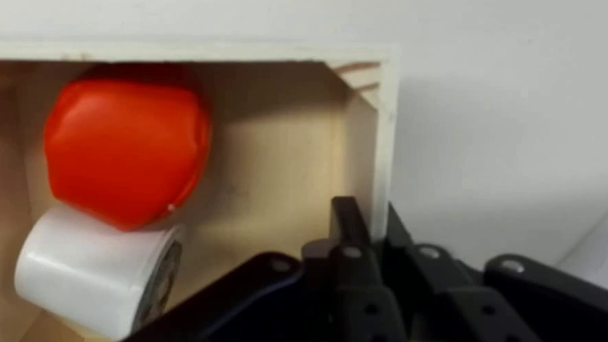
**Distance of the white coffee pod at (x=85, y=272) from the lens, in centimetres?**
Roughly 14.8 cm.

**What depth would a depth sensor at the camera report for the spot at (x=330, y=257), in centimetres?**
Roughly 12.8 cm.

**Is the spot at (x=301, y=276) at a shallower depth than the spot at (x=527, y=164)? (Y/N)**
Y.

**Does the camera see the spot at (x=7, y=246) at a greater distance than the spot at (x=288, y=6)? (Y/N)**
N.

**Compute the depth of the spot at (x=463, y=65) in camera coordinates. [centimetres]**
Roughly 25.4 cm.

**Estimate the real-world distance between the white coffee pod at (x=85, y=272) and the spot at (x=463, y=65). [centimetres]**
Roughly 19.6 cm.

**Estimate the real-world distance between the spot at (x=288, y=6) and the spot at (x=7, y=246). [centimetres]**
Roughly 15.6 cm.

